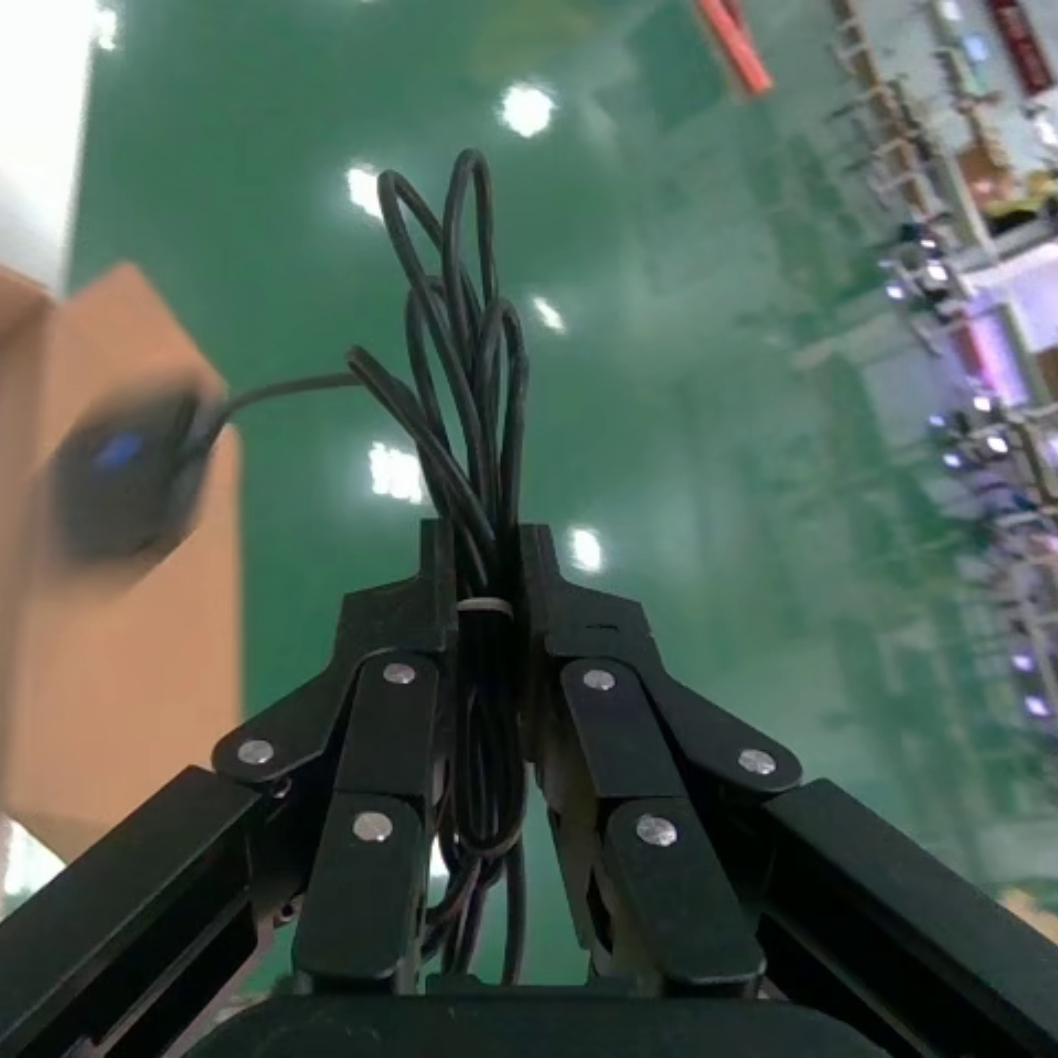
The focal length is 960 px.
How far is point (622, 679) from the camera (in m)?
0.11
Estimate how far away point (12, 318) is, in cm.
44.4
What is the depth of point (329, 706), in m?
0.11
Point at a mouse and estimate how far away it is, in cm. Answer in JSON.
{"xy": [131, 461], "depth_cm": 46.9}
